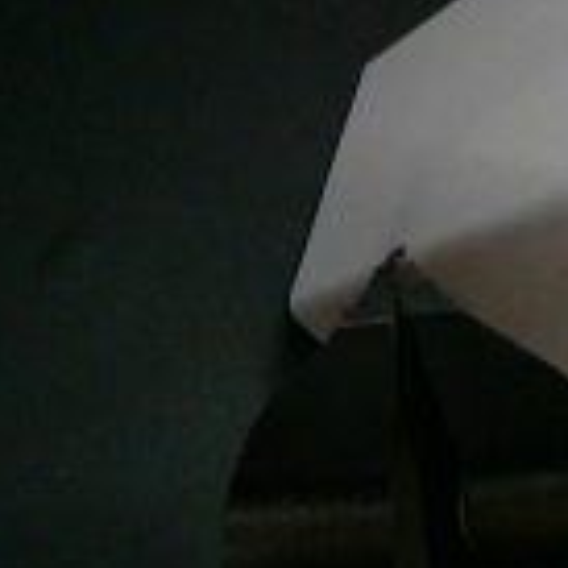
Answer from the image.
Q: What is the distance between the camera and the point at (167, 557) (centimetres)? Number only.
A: 19
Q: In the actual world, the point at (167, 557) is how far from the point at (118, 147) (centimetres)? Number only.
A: 10
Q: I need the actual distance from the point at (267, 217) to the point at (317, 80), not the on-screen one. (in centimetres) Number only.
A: 5
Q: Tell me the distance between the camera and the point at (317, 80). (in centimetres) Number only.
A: 24
